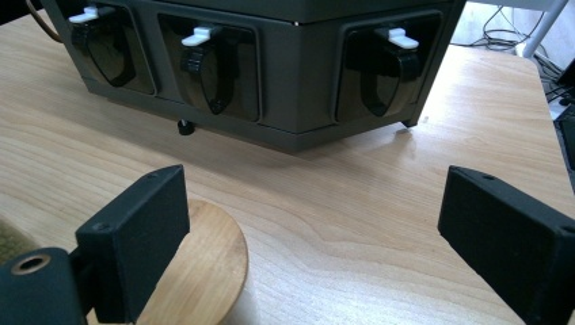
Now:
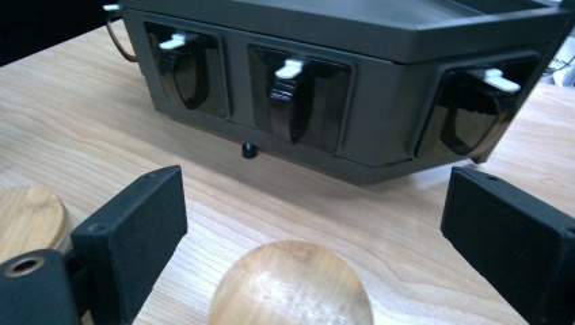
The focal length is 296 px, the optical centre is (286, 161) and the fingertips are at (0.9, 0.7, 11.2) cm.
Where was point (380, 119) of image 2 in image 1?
[292, 84]
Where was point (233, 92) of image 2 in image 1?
[156, 67]
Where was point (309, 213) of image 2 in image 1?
[241, 183]
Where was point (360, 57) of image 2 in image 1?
[260, 20]
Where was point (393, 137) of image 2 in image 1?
[312, 102]
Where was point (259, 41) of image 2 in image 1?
[167, 10]
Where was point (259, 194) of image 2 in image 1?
[194, 168]
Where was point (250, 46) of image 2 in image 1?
[159, 16]
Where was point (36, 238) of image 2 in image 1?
out of view
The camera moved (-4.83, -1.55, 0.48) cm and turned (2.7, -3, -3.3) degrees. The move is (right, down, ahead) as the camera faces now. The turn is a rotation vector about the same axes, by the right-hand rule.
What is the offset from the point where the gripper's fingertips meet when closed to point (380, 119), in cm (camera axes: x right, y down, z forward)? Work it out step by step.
Match in image 1: (292, 84)
Lens distortion: small
Corrected for the turn = (292, 84) rotated by (-2.7, 3, 3.3) degrees = (311, 99)
Parallax in x = 311 - 380 = -69 px
Pixels from centre = 311 - 286 = 25 px
Depth = (focal length × move right - pixels from centre × move ahead) / parallax = (296 × (-4.83) - 25 × 0.48) / (-69) = (-1429.68 - 12) / (-69) = -1441.68 / (-69) = 20.9 cm
Right of the camera = (x - centre x) × depth / focal length = (380 - 286) × 20.9 / 296 = 6.6 cm
Down from the camera = (y - centre y) × depth / focal length = (119 - 161) × 20.9 / 296 = -3.0 cm
From the fingertips = (right, down, depth) - fingertips = (6.6, -3.0, 20.9) - (0.9, 0.7, 11.2) = (5.7, -3.7, 9.7) cm
Between the fingers? no
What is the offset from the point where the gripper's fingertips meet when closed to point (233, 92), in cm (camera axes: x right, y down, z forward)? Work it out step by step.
Match in image 1: (156, 67)
Lens distortion: small
Corrected for the turn = (156, 67) rotated by (-2.7, 3, 3.3) degrees = (181, 77)
Parallax in x = 181 - 233 = -52 px
Pixels from centre = 181 - 286 = -105 px
Depth = (focal length × move right - pixels from centre × move ahead) / parallax = (296 × (-4.83) - (-105) × 0.48) / (-52) = (-1429.68 - (-50.4)) / (-52) = -1379.28 / (-52) = 26.5 cm
Right of the camera = (x - centre x) × depth / focal length = (233 - 286) × 26.5 / 296 = -4.7 cm
Down from the camera = (y - centre y) × depth / focal length = (92 - 161) × 26.5 / 296 = -6.2 cm
From the fingertips = (right, down, depth) - fingertips = (-4.7, -6.2, 26.5) - (0.9, 0.7, 11.2) = (-5.6, -6.9, 15.3) cm
Between the fingers? no
